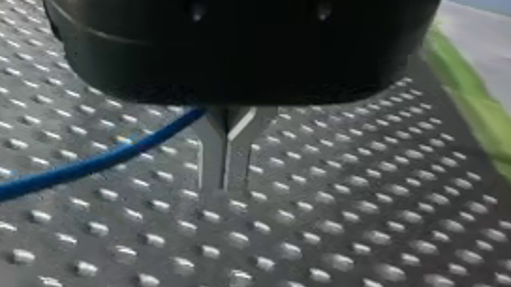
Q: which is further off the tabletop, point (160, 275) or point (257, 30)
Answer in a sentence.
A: It's point (257, 30).
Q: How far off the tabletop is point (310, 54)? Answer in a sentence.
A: It's 99 mm up.
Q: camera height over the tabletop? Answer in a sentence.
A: The camera is at 128 mm.
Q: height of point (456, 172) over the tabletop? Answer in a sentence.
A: It's 0 mm up.
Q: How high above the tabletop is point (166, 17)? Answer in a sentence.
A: Its height is 101 mm.
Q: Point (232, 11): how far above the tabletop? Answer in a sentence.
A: It's 104 mm up.
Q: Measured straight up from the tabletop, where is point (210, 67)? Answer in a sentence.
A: It's 94 mm up.
